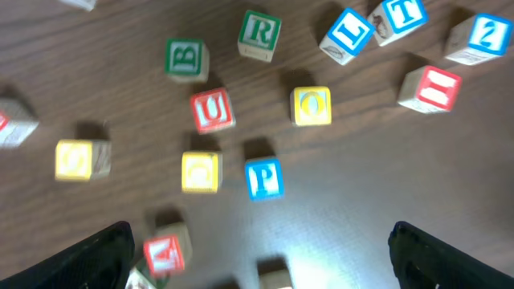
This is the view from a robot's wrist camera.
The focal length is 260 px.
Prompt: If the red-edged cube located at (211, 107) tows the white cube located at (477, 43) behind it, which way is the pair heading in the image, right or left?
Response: Left.

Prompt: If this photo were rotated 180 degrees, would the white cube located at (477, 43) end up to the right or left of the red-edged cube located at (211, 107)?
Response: Left.

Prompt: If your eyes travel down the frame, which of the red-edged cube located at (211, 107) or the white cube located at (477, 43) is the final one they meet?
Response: The red-edged cube.

